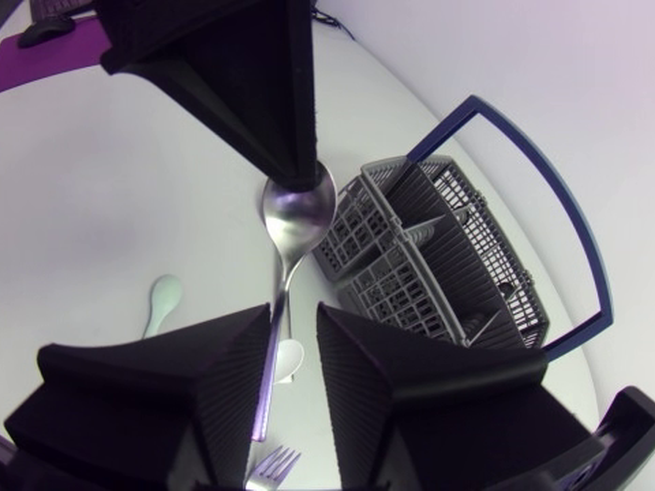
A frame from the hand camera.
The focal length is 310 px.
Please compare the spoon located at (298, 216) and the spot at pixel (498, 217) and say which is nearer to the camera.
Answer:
The spoon located at (298, 216).
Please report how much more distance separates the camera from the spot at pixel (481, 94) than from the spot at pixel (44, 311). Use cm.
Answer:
39.8 cm.
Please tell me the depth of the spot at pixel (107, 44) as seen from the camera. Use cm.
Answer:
34.2 cm.
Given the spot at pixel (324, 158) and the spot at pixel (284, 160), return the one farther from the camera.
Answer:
The spot at pixel (324, 158).
